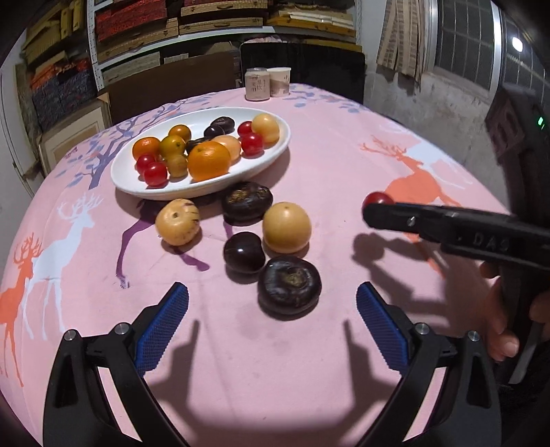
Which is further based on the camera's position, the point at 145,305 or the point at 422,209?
the point at 145,305

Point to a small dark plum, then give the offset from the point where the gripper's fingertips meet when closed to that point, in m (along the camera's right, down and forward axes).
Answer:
(244, 252), offset (-0.019, -0.017, 0.016)

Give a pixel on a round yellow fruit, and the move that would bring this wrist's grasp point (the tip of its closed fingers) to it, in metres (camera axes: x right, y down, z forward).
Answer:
[286, 227], offset (0.011, -0.034, 0.024)

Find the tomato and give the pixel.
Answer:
(377, 198)

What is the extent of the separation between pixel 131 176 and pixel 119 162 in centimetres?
3.4

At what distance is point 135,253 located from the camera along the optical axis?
170 mm

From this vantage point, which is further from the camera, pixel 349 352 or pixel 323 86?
pixel 323 86

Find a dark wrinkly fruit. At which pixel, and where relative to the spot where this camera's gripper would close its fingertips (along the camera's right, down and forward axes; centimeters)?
(289, 284), offset (1.2, 0.2, 0.1)

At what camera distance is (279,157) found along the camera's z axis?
0.28 meters

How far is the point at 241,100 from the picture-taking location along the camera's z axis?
19.20 inches

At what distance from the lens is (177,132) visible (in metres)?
0.27

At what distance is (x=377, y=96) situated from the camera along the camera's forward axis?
4.368 ft

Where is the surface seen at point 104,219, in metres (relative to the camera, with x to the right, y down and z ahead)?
(-0.207, -0.009, 0.201)

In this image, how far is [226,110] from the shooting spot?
342mm

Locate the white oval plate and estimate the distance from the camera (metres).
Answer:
(135,181), 0.233 metres

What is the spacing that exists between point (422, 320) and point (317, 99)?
0.55 metres

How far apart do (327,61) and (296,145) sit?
54.85 inches

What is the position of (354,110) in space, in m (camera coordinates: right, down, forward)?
(0.197, -0.278, 0.421)

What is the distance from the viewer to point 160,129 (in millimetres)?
312

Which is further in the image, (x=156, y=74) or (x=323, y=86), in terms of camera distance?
(x=323, y=86)

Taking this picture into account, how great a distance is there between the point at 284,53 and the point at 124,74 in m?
2.15

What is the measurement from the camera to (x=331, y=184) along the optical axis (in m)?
0.24
